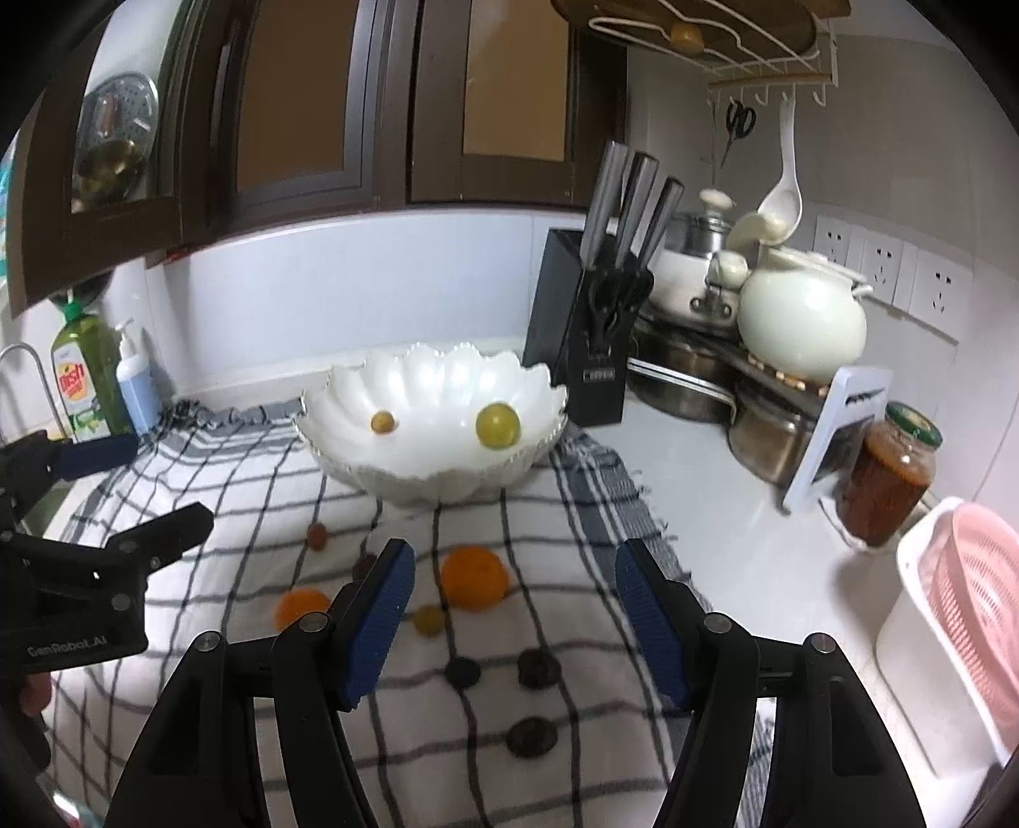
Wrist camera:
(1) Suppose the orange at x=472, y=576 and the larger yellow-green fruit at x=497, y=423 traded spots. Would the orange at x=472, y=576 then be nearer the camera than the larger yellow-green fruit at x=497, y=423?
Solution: No
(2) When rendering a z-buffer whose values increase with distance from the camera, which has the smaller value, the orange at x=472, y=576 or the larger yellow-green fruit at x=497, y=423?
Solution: The orange
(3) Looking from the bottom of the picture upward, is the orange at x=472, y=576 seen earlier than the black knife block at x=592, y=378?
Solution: Yes
